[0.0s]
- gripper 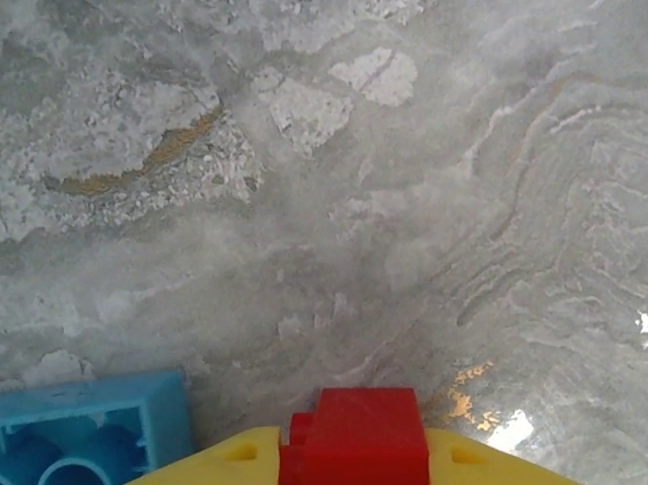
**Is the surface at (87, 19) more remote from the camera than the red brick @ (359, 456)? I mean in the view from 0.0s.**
Yep

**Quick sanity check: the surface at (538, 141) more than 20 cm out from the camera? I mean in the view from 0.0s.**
Nope

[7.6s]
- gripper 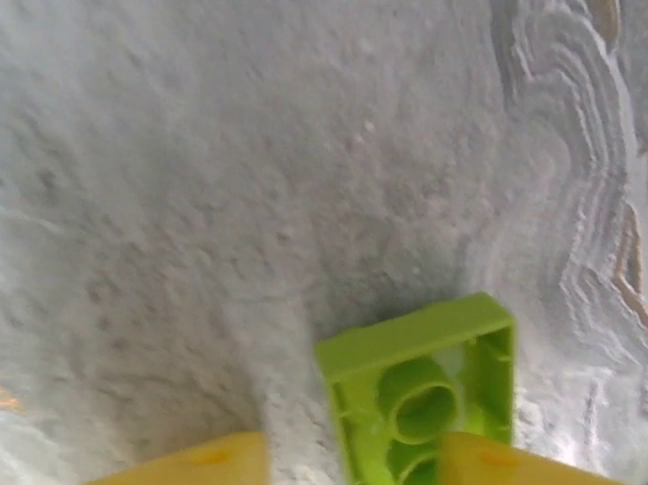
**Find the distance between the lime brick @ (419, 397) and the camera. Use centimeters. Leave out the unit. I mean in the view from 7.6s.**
8.9

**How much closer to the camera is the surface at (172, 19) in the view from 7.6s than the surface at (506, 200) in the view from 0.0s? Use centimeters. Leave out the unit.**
4.3

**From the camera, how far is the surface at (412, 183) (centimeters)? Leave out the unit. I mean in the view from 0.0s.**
10.8

